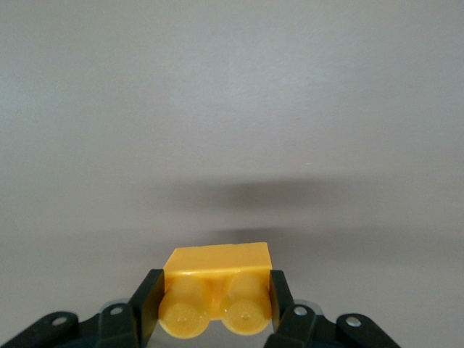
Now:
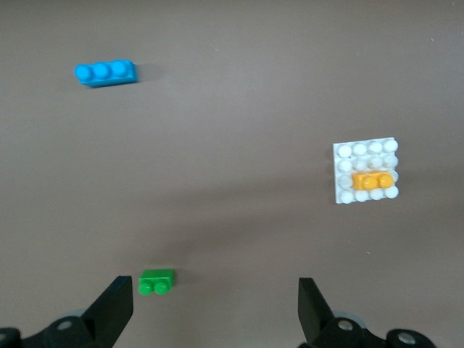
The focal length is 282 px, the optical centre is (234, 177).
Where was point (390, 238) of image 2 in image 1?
out of view
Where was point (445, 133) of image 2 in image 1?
out of view
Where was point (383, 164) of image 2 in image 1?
out of view
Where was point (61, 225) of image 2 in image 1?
out of view
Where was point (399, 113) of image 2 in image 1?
out of view
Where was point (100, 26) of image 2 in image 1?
out of view
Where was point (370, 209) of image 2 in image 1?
out of view
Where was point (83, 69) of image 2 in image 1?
out of view
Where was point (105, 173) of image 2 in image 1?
[32, 142]
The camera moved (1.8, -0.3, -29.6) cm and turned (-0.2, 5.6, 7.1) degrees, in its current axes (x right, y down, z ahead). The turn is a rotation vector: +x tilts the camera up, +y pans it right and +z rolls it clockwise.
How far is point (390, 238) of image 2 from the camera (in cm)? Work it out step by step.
Match in image 1: out of view, so can't triangulate
Estimated depth ≈ 61.5 cm
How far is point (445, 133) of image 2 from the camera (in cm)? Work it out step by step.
Match in image 1: out of view, so can't triangulate
Estimated depth ≈ 58.0 cm
